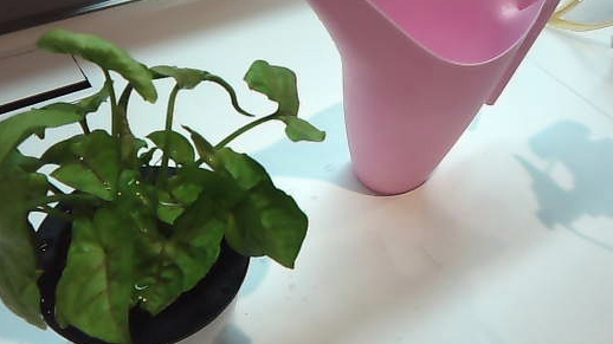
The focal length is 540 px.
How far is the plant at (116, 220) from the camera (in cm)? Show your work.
Real size ≈ 12.7 cm
Endpoints: (99, 337), (141, 64)
Apparent size = √((141 - 99)² + (337 - 64)²) = 276 px
Depth = focal length · real size / apparent size = 540 · 12.7 / 276 = 24.8 cm
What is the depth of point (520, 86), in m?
0.694
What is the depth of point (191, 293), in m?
0.322
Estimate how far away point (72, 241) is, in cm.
24.8
